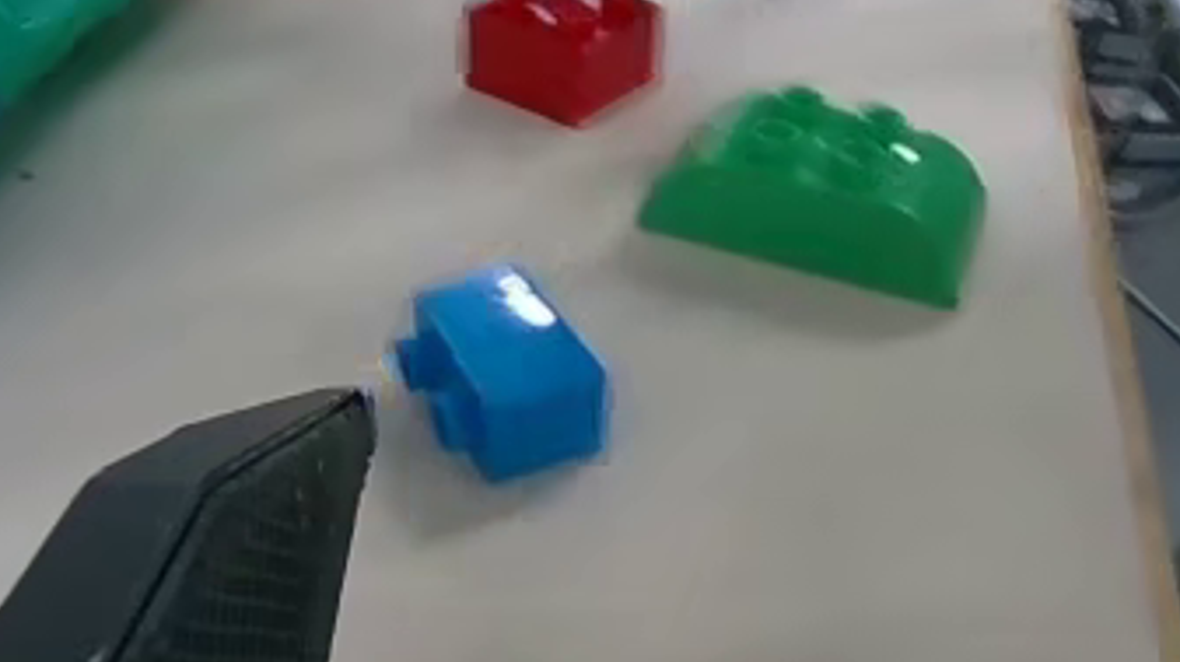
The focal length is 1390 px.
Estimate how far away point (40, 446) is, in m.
0.20
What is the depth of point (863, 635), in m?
0.19
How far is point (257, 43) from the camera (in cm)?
31.0
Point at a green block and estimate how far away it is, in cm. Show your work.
Position in the image: (796, 180)
Edges: (686, 147), (977, 225)
Span in pixels = √((977 - 686)² + (225 - 147)²) = 301 px
True span ≈ 5.6 cm
Depth = focal length · true span / span in pixels = 1390 · 5.6 / 301 = 25.9 cm
